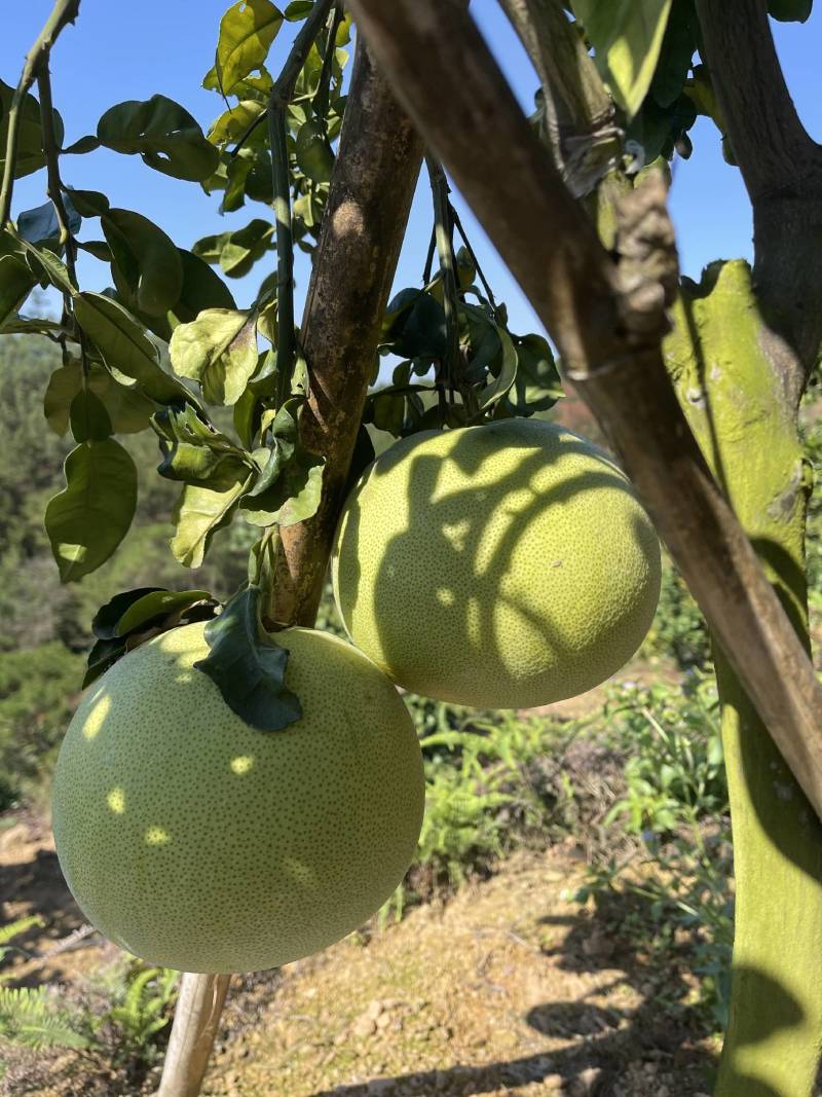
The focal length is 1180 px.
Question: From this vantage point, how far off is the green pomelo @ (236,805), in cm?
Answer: around 51.0 cm

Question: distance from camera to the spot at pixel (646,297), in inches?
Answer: around 12.7 in

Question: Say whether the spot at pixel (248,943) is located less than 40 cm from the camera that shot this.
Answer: no

